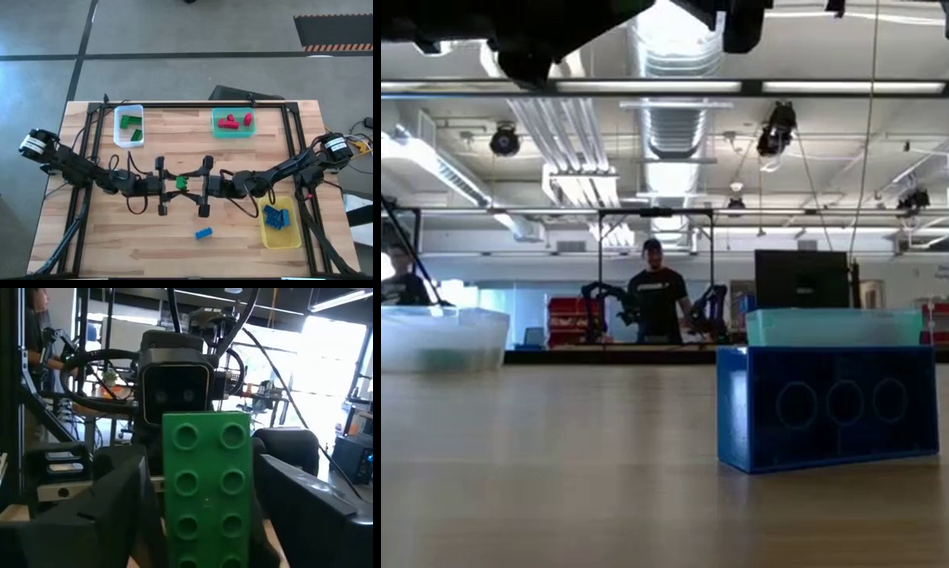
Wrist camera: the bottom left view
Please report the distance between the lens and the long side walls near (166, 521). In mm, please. 91 mm
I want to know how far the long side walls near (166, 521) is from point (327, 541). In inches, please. 2.0 in
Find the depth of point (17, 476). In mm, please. 467 mm
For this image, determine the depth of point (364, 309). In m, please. 4.373 m
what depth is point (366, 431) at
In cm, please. 328.4 cm
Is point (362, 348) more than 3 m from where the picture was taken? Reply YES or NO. YES
